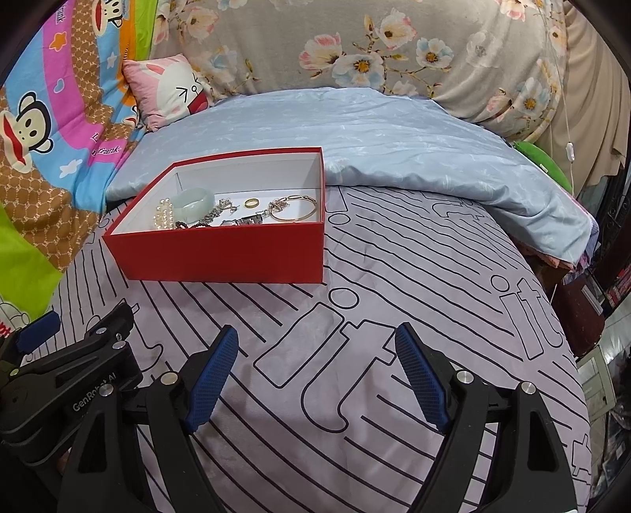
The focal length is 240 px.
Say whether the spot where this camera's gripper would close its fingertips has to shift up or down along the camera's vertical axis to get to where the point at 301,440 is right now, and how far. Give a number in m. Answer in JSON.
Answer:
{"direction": "down", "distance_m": 0.077}

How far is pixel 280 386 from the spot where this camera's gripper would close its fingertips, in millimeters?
61

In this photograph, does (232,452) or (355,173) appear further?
(355,173)

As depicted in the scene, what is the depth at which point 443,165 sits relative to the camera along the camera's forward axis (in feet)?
1.203

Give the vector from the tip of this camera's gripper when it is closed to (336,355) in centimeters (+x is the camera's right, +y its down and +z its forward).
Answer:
(1.3, 3.0, 4.3)

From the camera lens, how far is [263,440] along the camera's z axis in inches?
5.06

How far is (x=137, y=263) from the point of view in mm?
203

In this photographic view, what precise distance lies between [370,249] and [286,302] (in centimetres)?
10.6

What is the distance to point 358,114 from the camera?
62.4 cm

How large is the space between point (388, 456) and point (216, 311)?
0.580ft

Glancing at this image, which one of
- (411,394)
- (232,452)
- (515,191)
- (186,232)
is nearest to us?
(232,452)

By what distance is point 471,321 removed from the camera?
0.185 metres

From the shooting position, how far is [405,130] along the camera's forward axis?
0.525m

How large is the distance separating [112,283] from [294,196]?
26.6 cm

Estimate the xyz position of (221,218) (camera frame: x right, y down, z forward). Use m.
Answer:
(-0.124, -0.061, 0.299)

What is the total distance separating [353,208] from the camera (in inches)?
12.03

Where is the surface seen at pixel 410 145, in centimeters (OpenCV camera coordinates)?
(18.7, -23.9, 42.0)

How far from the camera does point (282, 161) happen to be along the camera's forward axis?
1.036ft

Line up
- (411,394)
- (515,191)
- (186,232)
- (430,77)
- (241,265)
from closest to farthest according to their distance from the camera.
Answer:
1. (411,394)
2. (186,232)
3. (241,265)
4. (515,191)
5. (430,77)

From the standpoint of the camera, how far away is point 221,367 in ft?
0.280

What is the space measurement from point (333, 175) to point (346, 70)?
33.12 inches

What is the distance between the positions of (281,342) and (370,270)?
4.24 inches

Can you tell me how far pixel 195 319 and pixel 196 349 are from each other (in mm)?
29

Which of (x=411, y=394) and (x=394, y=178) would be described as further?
(x=394, y=178)

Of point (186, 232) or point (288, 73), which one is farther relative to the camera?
point (288, 73)

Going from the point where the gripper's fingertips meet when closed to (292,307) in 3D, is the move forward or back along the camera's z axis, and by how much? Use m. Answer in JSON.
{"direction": "forward", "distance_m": 0.071}

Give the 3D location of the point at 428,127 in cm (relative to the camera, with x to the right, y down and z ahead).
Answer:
(33.2, -41.1, 59.2)
